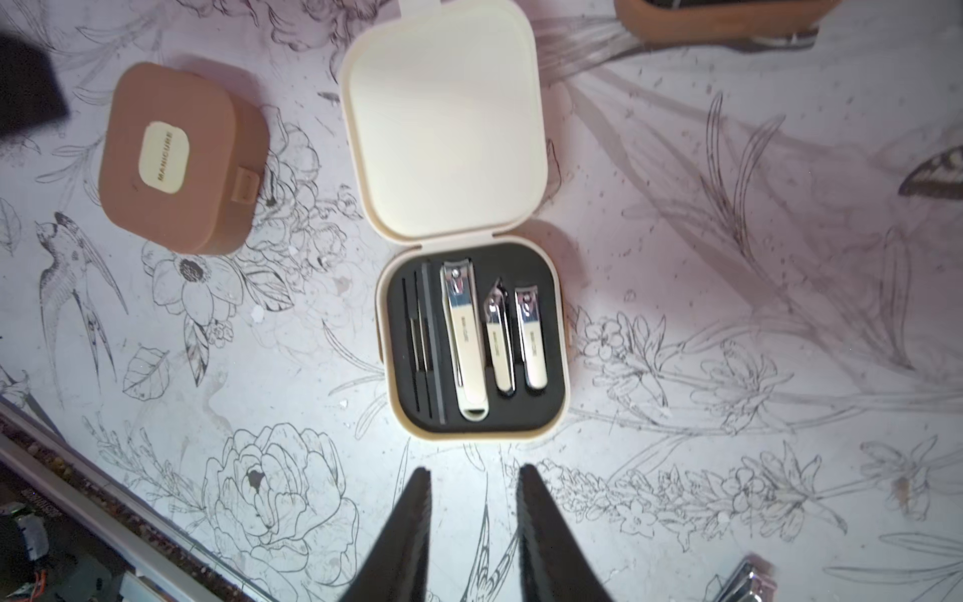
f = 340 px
Would the case at (439, 71) be to the left of the fingers in this picture? Answer yes or no. Answer: Yes.
Should the gripper move right or left so that it ends up farther from the slim clipper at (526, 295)? Answer: Left.
To get to the case at (439, 71), what vertical direction in the photo does the slim clipper need to move in? Answer: Up.
Determine whether a 400 millimetres forward translation of the gripper moves the fingertips beyond the point level with the case at (439, 71). Answer yes or no. Answer: Yes.
